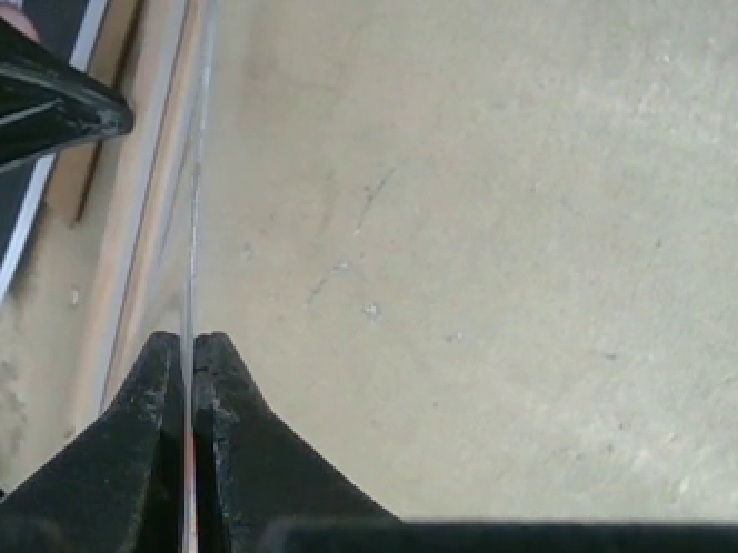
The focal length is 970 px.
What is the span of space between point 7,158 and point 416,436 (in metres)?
0.209

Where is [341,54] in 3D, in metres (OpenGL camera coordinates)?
(-0.011, 0.082, -0.356)

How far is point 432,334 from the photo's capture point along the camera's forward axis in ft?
1.114

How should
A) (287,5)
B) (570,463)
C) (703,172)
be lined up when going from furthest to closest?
(287,5), (570,463), (703,172)

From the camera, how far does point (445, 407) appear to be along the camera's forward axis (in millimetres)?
338

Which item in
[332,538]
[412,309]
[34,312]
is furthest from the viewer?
[34,312]

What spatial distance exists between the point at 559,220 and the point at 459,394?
0.069 m

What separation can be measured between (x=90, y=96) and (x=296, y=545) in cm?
39.0

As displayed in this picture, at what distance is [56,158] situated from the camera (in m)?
0.490

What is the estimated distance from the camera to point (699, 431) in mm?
281

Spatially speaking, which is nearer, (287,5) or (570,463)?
(570,463)

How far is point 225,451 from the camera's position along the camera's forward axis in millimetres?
94

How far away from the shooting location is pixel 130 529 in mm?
73

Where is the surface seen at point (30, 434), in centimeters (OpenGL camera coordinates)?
(-19.9, -9.3, -54.5)

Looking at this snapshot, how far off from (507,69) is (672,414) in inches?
4.44

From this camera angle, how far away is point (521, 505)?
0.321 meters

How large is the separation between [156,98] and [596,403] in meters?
0.239

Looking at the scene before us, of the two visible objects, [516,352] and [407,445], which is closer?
[516,352]

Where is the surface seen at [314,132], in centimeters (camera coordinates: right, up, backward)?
(-2.2, 5.5, -36.9)

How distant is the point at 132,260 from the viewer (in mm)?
454

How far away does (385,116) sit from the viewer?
34.5 cm

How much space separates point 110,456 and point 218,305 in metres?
0.327

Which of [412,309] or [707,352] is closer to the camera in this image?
[707,352]
